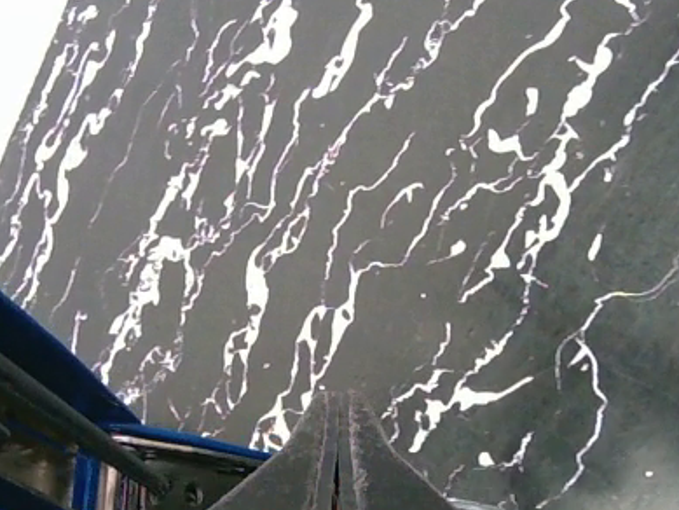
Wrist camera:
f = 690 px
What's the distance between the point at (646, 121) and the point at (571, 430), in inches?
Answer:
approx. 4.7 inches
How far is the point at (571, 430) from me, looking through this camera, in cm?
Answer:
approx. 25.6 centimetres
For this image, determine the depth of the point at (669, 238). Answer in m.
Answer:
approx. 0.247 metres
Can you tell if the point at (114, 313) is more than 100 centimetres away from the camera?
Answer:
nope
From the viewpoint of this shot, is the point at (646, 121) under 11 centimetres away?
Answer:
nope
